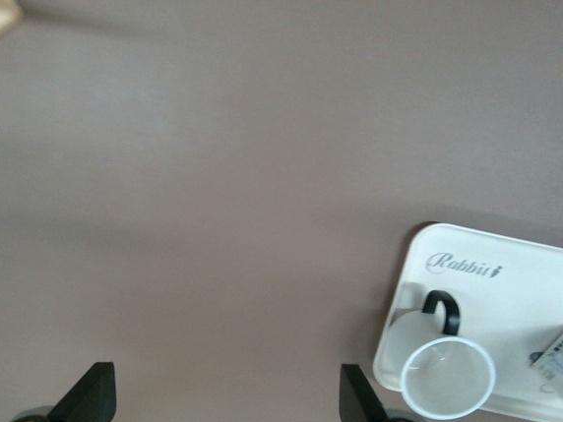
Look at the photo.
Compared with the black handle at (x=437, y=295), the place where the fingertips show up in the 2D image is lower.
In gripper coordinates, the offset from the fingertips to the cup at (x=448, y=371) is 25.2 cm to the right, 12.5 cm down and 29.1 cm forward.
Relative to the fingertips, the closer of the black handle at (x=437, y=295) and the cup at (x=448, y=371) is the black handle.
